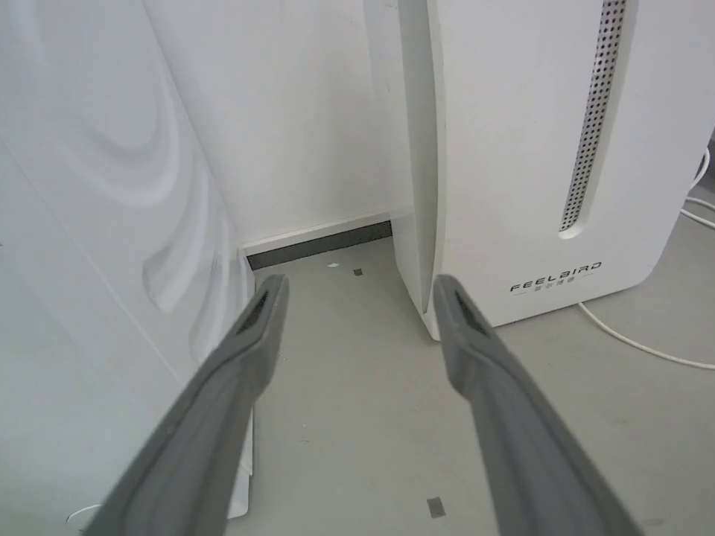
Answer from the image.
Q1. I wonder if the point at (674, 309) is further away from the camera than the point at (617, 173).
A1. yes

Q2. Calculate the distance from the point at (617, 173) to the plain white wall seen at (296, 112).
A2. Approximately 51.5 centimeters.

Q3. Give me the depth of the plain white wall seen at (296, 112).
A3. Around 66.9 centimeters.

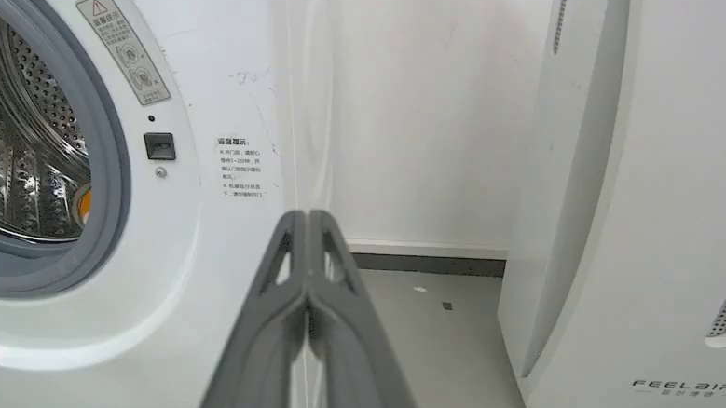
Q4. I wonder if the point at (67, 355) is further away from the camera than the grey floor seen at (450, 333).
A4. no

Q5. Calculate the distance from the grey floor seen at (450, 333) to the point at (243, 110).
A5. Approximately 66.2 centimeters.

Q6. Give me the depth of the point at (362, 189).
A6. Around 92.4 centimeters.

